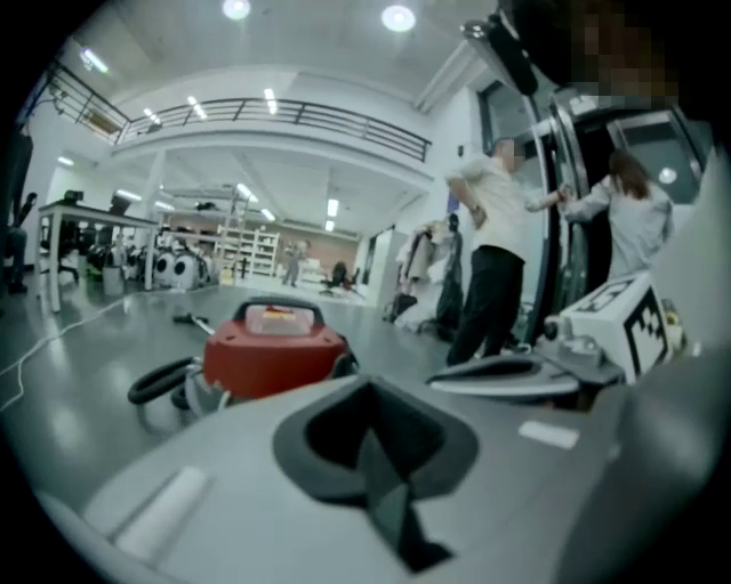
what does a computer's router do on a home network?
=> directs traffic between devices and the internet
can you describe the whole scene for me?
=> it's a wide fisheye view of a bright, open workshop-like room with a glossy grey floor and a railed balcony above. two people are standing by a doorway on the right, and there are tables, shelves and assorted equipment further back. a red machine with a dark handle sits close to the camera.
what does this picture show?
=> a fisheye view of a large indoor workspace with a red machine up close and people near a door on the right.
What's the z-distance of point x=288, y=323 from the camera, in inches?
=> 10.5
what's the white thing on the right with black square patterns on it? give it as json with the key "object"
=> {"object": "box-shaped block with fiducial markers"}
From the camera's point of view, is the point @ x=275, y=355 more than 4 inches away? Answer yes or no.
=> yes
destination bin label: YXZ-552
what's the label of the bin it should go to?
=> the destination bin label is YXZ-552.
